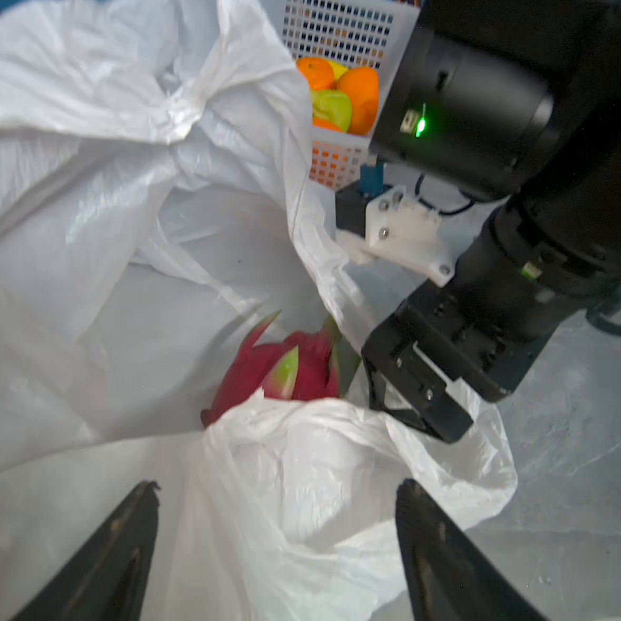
[INFO] left or right from the gripper to the green fruit near x=331, y=104: right
[INFO] vertical aim offset for the green fruit near x=331, y=104, gripper frame (m; positive means down): -0.093
[INFO] the dragon fruit near x=296, y=369 horizontal offset from tool tip (m; use signs: + is left): -0.014
[INFO] end effector advance needed to reach the dragon fruit near x=296, y=369 (m): 0.128
[INFO] end effector to the green fruit near x=331, y=104 axial (m): 0.416
